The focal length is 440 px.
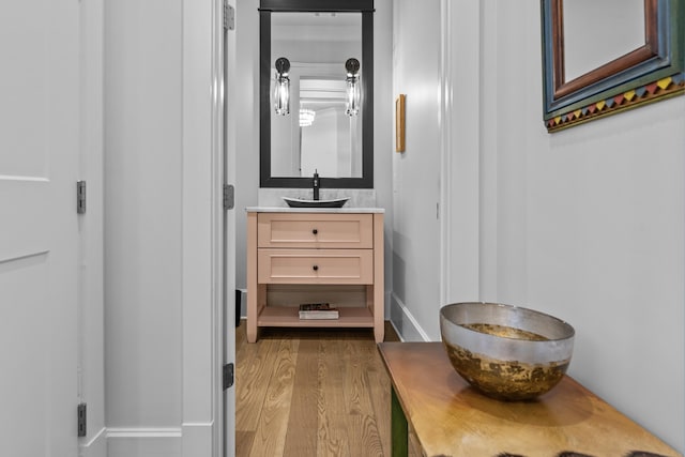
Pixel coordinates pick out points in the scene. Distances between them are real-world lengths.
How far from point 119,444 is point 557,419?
131 cm

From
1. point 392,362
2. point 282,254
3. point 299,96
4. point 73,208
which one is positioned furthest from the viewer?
point 299,96

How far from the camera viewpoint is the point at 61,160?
1154 mm

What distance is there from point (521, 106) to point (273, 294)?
2509 mm

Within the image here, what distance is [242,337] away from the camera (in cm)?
291

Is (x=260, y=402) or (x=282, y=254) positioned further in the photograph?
(x=282, y=254)

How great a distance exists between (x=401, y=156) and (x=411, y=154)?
333mm

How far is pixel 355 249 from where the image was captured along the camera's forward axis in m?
2.77

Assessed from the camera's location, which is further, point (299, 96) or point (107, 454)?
point (299, 96)

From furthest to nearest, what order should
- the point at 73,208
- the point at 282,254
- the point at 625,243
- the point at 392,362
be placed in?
the point at 282,254 → the point at 73,208 → the point at 392,362 → the point at 625,243

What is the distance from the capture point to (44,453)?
1.09 metres

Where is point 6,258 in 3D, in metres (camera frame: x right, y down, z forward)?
(-0.74, 0.07, 0.96)

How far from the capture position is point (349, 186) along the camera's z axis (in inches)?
131

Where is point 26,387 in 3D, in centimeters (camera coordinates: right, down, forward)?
(-75, 38, 104)

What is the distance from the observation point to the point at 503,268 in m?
1.29

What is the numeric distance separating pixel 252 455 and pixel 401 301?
5.42 feet

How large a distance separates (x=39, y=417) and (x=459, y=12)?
1631 mm

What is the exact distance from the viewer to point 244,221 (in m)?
3.36

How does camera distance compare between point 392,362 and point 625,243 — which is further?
point 392,362

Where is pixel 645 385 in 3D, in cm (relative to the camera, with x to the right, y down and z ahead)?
(50, 26, 72)

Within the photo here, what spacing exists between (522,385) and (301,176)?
108 inches

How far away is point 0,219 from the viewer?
94cm

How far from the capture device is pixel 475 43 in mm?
1378
